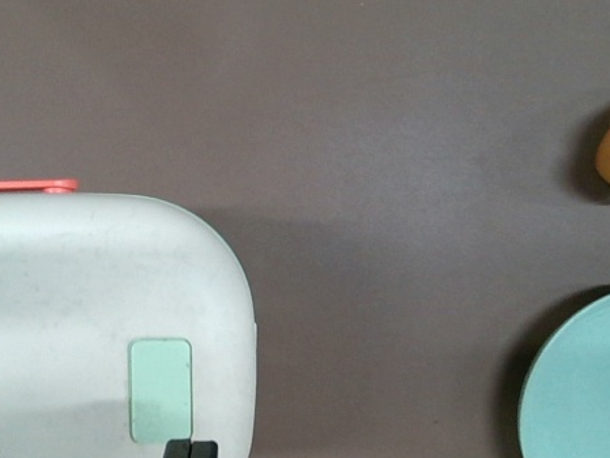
Q: If this photo were cropped to just its left half, would most of the cooker at column 41, row 371 survive the crop?
A: Yes.
Q: Relative to the cooker at column 41, row 371, is the camera's pointing error a rightward one?
A: Yes.
Q: If the photo were rotated a quarter turn clockwise, would the plate at column 598, row 417 end up nearer the top or bottom?
A: Bottom.
Q: If this photo were printed mirror-reversed across a two-page spread, which page would the green button at column 161, row 389 be on, left or right?
A: Right.
